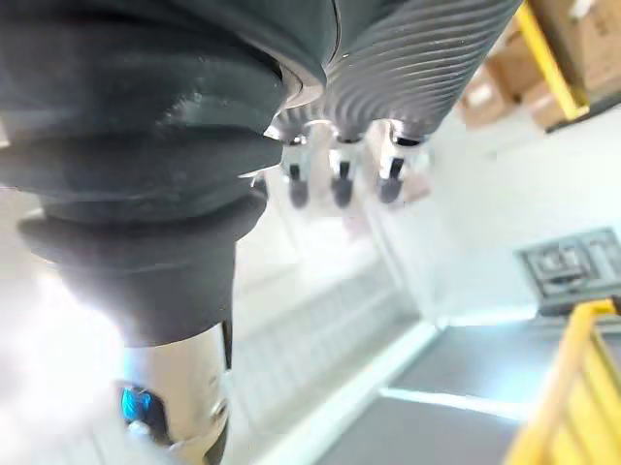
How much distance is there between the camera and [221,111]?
6.3cm

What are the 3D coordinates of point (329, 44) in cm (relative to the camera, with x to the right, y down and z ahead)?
(0.7, -5.3, 7.8)

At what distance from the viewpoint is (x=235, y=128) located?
0.222ft

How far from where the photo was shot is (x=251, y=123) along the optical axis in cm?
7.3

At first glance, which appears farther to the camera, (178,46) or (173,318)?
(173,318)

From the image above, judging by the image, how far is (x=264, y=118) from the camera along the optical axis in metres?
0.075

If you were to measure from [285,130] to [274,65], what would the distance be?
0.113 metres

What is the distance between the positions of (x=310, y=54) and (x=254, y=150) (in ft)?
0.082

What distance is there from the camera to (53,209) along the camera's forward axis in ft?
0.206

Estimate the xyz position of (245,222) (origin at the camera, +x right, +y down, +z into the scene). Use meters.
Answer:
(-0.017, -0.007, 0.088)

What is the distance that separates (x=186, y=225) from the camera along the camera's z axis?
0.278ft

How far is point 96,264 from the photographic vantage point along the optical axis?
66mm

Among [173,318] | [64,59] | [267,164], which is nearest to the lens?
[64,59]

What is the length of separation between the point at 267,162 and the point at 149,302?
9.2cm

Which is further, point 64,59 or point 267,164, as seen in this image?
point 267,164

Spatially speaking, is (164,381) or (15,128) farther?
(164,381)

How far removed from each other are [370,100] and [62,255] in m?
0.195

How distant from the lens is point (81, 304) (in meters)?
0.140

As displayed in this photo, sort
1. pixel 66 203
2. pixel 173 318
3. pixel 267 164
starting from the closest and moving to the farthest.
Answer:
pixel 66 203
pixel 267 164
pixel 173 318

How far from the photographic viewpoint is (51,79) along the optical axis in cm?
4.2

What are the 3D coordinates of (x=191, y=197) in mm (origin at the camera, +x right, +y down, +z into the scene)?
(-29, -12, 77)

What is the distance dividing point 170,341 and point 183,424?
9.6 cm

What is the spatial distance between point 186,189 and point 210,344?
0.141m
